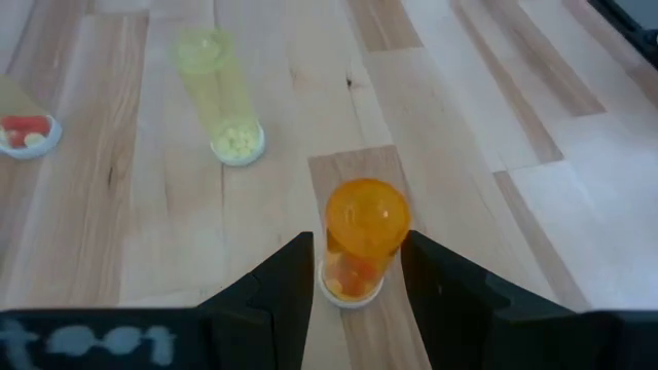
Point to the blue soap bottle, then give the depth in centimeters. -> The camera can't see the blue soap bottle from here.
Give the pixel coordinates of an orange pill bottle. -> (362,238)
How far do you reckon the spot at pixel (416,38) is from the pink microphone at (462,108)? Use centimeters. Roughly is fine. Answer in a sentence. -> I don't see any pink microphone in this image.
